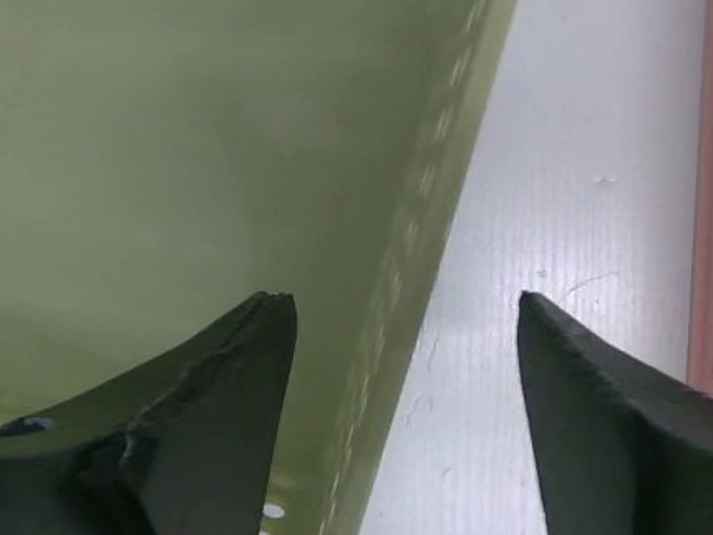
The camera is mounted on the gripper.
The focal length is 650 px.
(1) Camera distance of the spot at pixel (373,512)? Roughly is fine. Write numbers in words.
Solution: twenty-eight centimetres
(2) Estimate the distance from the camera to the spot at pixel (169,449). Roughly is fine. Write numbers in words.
Solution: eight centimetres
(3) How far away from the viewer does the spot at pixel (640,65) sit? Roughly is fine. Write numbers in words.
Solution: twenty-four centimetres
